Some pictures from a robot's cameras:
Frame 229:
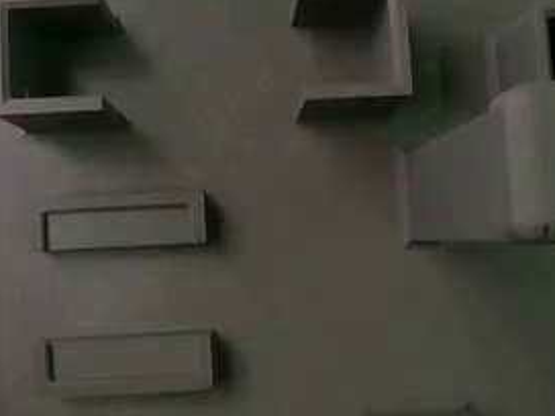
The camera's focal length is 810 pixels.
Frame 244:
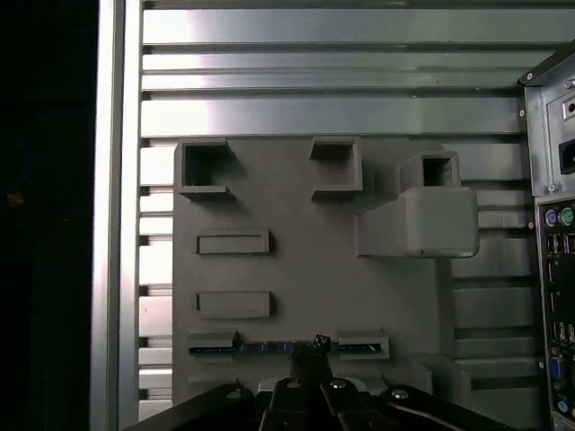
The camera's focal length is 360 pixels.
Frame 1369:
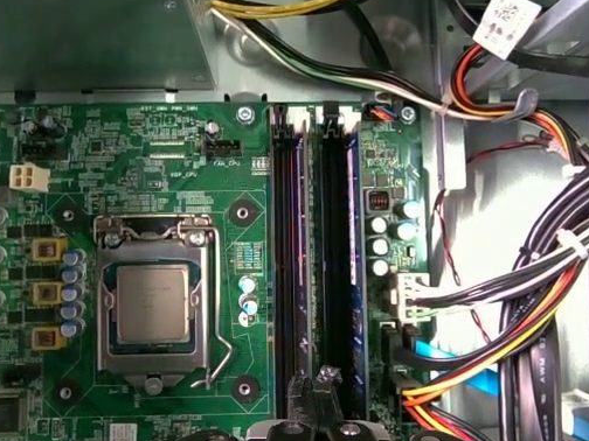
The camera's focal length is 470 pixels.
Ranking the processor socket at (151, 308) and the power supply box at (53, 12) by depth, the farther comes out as the processor socket.
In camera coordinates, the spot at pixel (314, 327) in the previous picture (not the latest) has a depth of 11 inches.
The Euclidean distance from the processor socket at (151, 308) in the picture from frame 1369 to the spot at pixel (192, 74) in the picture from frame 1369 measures 4 inches.
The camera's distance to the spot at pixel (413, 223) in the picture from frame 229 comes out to 11 inches.
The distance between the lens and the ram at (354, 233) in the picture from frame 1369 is 7 inches.
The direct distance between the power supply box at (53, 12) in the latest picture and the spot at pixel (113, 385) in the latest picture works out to 6 inches.
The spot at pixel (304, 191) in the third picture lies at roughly 8 inches from the camera.
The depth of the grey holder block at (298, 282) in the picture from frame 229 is 11 inches.
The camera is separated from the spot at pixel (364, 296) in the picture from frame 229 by 11 inches.
